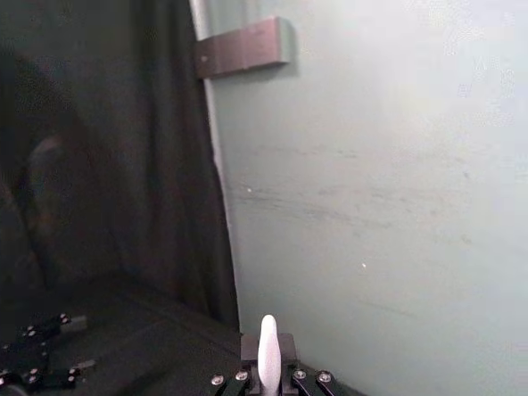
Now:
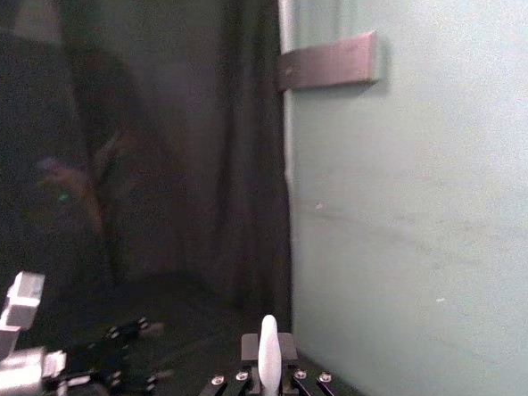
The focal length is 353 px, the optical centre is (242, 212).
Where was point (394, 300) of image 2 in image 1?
[325, 271]
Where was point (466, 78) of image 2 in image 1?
[361, 54]
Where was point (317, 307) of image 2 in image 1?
[258, 289]
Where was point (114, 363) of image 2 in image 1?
[31, 361]
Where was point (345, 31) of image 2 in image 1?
[252, 17]
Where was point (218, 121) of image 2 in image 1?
[139, 113]
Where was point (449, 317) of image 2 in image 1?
[372, 280]
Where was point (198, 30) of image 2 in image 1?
[107, 21]
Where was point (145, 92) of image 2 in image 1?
[57, 87]
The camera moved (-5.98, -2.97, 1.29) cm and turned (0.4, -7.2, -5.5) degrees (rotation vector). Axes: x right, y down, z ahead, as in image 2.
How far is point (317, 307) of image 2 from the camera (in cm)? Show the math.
Same point in image 1: (258, 289)
Lens distortion: small
With the camera's turn undone = (258, 289) rotated by (-0.4, 7.2, 5.5) degrees = (295, 296)
Parallax in x = 295 - 317 = -22 px
Pixels from centre = 295 - 242 = 53 px
Depth = (focal length × move right - pixels from centre × move ahead) / parallax = (353 × (-5.98) - 53 × 1.29) / (-22) = (-2110.94 - 68.37) / (-22) = -2179.31 / (-22) = 99.1 cm
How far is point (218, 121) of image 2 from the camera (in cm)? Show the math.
Same point in image 1: (139, 113)
Lens distortion: small
With the camera's turn undone = (139, 113) rotated by (-0.4, 7.2, 5.5) degrees = (195, 111)
Parallax in x = 195 - 218 = -23 px
Pixels from centre = 195 - 242 = -47 px
Depth = (focal length × move right - pixels from centre × move ahead) / parallax = (353 × (-5.98) - (-47) × 1.29) / (-23) = (-2110.94 - (-60.63)) / (-23) = -2050.31 / (-23) = 89.1 cm
